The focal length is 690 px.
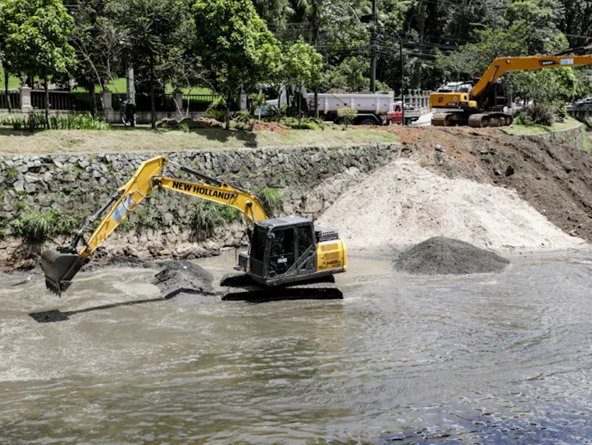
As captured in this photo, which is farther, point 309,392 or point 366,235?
point 366,235

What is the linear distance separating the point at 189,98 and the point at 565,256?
24.5 meters

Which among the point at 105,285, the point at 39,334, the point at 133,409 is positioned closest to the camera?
the point at 133,409

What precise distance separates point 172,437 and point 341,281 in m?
10.3

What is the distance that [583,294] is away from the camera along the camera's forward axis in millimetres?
18810

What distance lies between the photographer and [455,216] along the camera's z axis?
2543cm

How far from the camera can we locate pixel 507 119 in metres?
41.8

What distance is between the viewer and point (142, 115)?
35.4m

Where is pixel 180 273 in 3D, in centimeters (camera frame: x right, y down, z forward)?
(-324, 145, 1988)

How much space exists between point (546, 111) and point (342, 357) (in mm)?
37843

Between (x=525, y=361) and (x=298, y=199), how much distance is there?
50.6 ft

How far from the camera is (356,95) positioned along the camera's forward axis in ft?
130

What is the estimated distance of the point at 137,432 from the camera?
36.7ft

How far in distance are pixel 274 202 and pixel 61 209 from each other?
307 inches

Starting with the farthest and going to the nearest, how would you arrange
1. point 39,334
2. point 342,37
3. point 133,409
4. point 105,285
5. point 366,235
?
point 342,37
point 366,235
point 105,285
point 39,334
point 133,409

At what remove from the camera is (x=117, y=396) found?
41.5 feet

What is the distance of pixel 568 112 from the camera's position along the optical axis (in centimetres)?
7305

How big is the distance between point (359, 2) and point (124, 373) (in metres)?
53.5

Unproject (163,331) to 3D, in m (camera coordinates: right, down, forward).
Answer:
(-3.03, 2.50, 16.17)

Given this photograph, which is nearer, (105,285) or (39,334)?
(39,334)

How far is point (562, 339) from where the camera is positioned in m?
15.4

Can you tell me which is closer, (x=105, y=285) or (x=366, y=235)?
(x=105, y=285)

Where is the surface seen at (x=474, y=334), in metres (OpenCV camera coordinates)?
(4.16, 2.59, 15.84)
